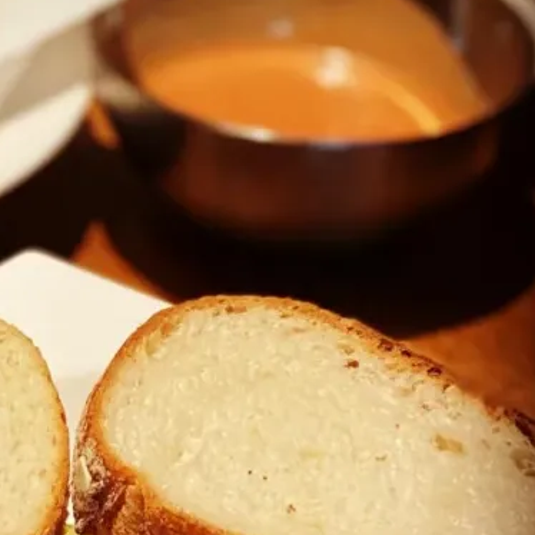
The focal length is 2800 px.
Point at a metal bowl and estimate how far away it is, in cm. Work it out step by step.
Location: (315, 169)
Edge pixels: (116, 123), (534, 79)
Span in pixels = √((534 - 116)² + (123 - 79)²) = 420 px
Physical span ≈ 10.9 cm
Depth = focal length · physical span / span in pixels = 2800 · 10.9 / 420 = 72.7 cm
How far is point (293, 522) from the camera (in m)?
0.570
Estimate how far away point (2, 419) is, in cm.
59.4
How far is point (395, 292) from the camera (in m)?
0.753
